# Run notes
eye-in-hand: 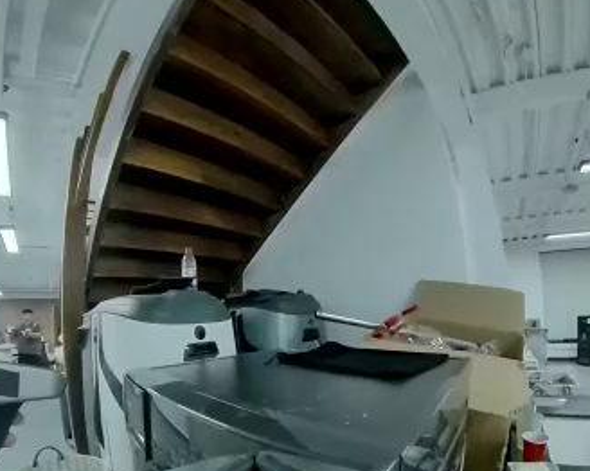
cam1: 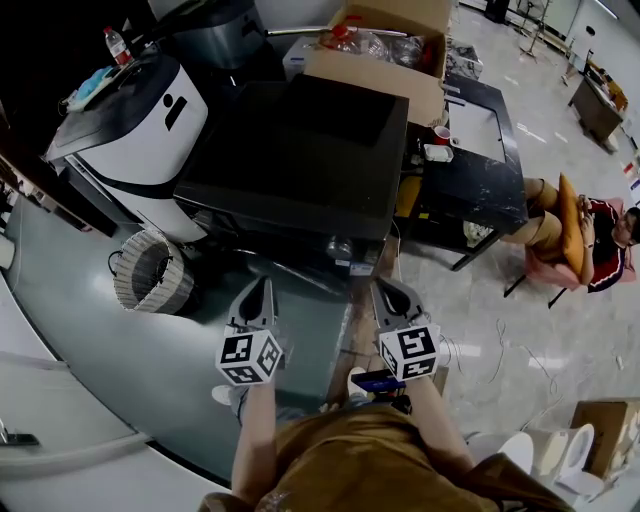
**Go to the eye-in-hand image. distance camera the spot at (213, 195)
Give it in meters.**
1.76

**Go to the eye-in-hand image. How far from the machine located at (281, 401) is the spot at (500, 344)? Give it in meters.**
1.18

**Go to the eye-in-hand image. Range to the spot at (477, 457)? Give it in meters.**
0.62

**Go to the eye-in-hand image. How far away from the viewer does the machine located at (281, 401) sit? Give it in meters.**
0.30

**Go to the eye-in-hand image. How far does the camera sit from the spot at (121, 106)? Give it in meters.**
1.43

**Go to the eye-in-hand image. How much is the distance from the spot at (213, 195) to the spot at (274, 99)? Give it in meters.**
0.68

